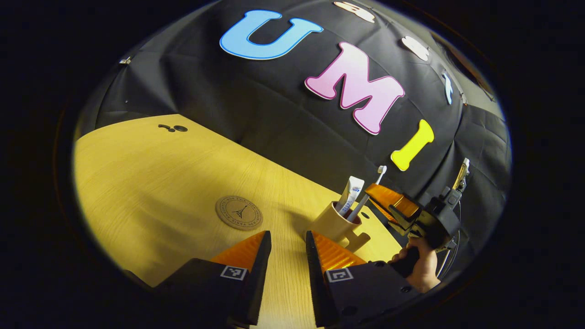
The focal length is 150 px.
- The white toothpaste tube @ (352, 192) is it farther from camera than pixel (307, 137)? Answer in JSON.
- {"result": false}
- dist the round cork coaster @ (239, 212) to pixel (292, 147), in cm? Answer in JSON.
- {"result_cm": 37.3}
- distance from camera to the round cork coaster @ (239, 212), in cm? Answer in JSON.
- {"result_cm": 24.1}
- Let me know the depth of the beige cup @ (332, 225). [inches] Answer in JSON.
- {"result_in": 9.8}
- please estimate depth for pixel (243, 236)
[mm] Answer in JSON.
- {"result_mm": 198}
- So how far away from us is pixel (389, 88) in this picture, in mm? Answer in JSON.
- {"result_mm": 411}
